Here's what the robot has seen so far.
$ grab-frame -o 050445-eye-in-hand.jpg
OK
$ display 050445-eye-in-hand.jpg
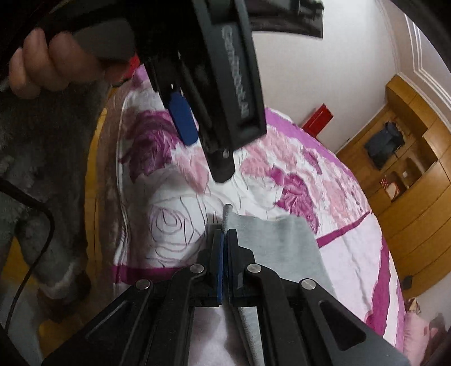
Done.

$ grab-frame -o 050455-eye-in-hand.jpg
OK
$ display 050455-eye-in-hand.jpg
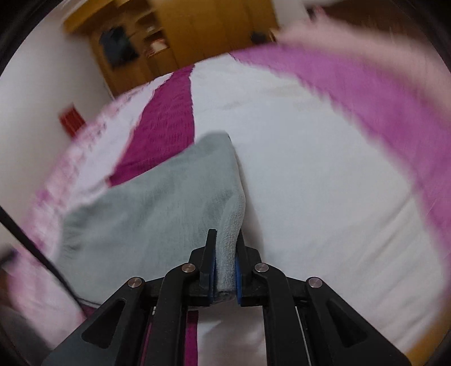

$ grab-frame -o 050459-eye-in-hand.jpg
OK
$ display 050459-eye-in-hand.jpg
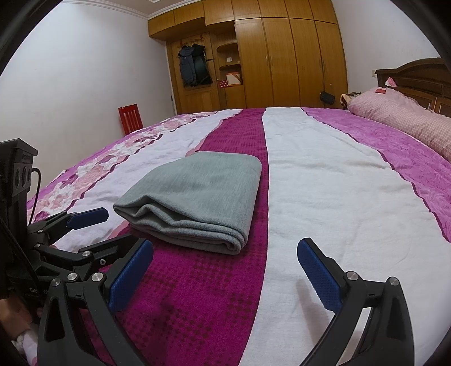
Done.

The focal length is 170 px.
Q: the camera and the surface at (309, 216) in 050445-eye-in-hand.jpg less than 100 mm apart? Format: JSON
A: {"answer": false}
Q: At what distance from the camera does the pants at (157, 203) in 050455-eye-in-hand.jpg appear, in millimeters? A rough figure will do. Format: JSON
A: {"answer_mm": 200}
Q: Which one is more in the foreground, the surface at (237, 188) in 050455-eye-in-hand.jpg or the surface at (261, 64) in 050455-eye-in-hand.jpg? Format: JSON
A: {"answer": "surface at (237, 188) in 050455-eye-in-hand.jpg"}
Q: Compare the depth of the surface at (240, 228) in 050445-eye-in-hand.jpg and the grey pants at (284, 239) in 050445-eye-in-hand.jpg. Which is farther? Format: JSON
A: {"answer": "grey pants at (284, 239) in 050445-eye-in-hand.jpg"}
